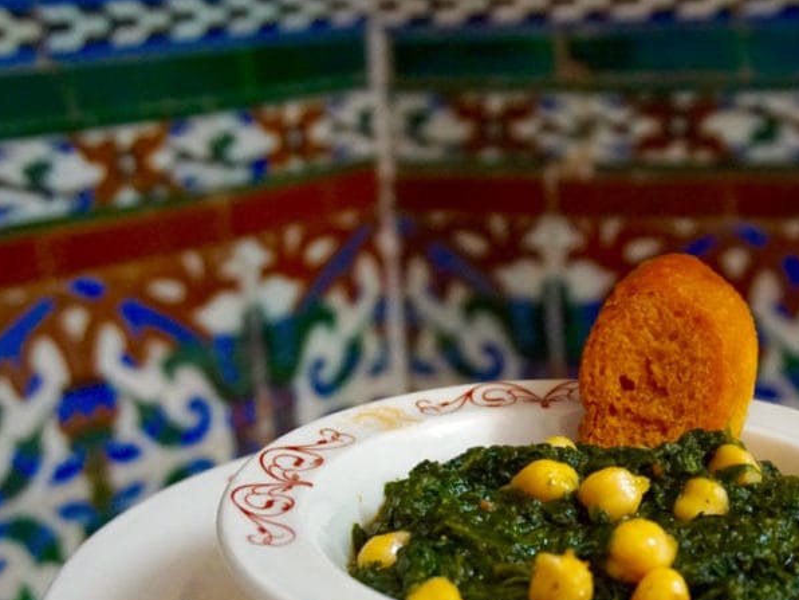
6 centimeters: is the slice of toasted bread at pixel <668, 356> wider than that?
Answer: No
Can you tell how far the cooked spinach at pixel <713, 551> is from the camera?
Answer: Roughly 40.4 centimeters
